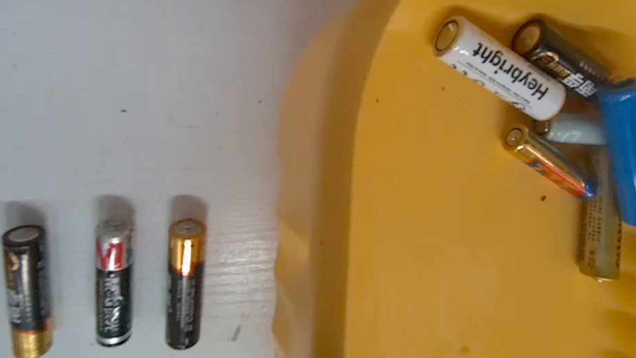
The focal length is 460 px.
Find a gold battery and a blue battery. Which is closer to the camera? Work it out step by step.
Gold battery: at (600, 218), depth ≈ 17.6 cm
Blue battery: at (624, 104), depth ≈ 15.3 cm
Comparison: 15.3 < 17.6
Closer to the camera: blue battery
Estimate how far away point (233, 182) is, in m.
0.18
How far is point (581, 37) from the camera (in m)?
0.16
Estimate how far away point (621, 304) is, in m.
0.19
